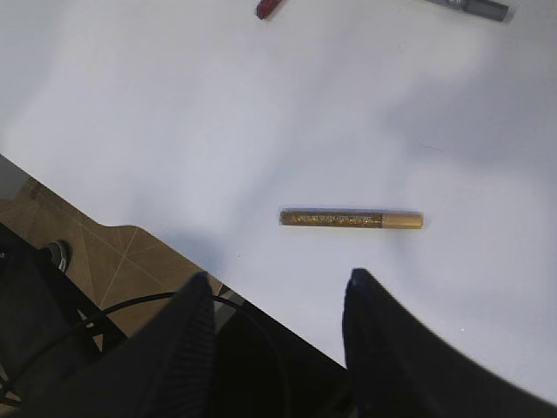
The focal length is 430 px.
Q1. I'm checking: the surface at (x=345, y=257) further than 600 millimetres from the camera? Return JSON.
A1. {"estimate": false}

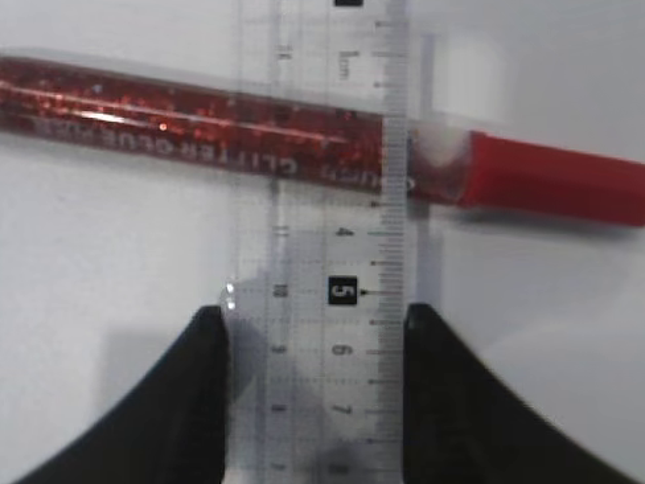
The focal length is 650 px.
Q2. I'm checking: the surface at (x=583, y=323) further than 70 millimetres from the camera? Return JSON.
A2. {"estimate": true}

